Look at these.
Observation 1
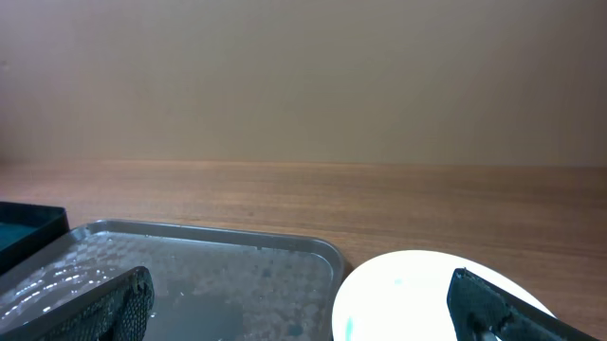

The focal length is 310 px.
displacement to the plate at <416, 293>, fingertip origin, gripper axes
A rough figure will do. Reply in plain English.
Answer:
Travel 12 cm right, 17 cm down and 16 cm forward.
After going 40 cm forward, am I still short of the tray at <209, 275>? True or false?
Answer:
false
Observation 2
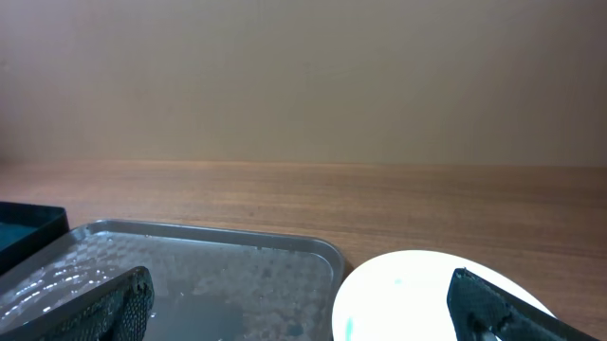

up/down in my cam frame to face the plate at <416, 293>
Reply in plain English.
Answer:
That's a move down.
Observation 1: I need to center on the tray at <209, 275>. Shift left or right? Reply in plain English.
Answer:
It's left for the tray at <209, 275>.
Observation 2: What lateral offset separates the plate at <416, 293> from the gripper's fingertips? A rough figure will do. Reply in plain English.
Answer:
About 12 cm right, I think.
